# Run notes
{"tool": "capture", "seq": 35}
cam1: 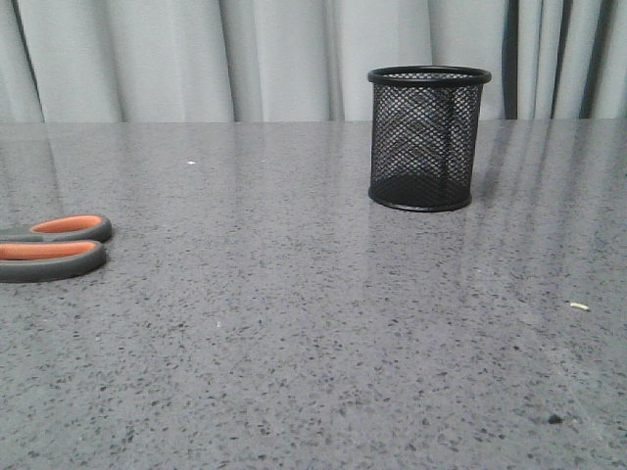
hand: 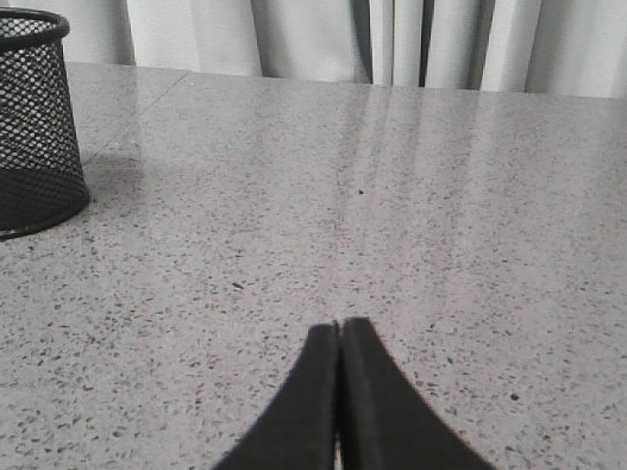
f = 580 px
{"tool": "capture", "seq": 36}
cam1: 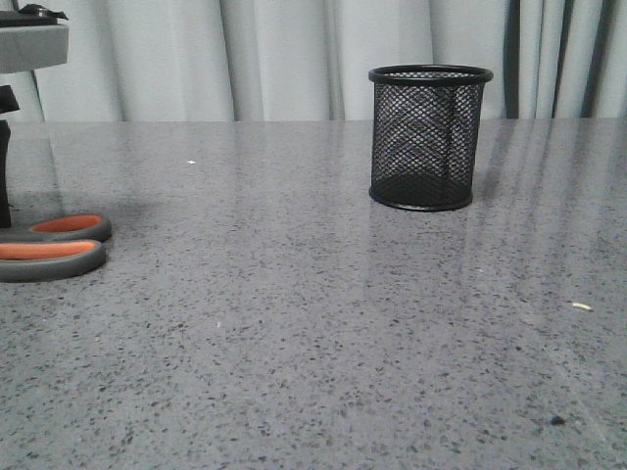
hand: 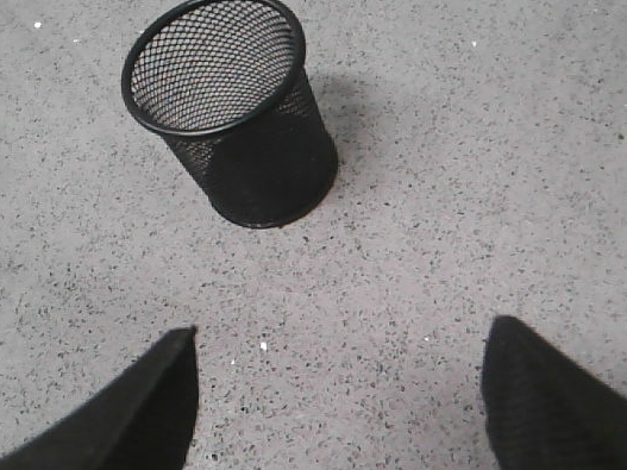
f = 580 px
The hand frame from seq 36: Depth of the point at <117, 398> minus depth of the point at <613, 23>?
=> Roughly -26.1 cm.
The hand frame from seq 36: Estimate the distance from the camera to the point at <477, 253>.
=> 30.1 cm or so.
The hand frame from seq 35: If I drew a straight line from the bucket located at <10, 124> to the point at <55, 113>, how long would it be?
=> About 2.2 cm, straight-line.
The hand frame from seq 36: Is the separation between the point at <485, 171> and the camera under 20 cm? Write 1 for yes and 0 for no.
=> 0
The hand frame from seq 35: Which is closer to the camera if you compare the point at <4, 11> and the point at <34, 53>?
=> That's the point at <34, 53>.
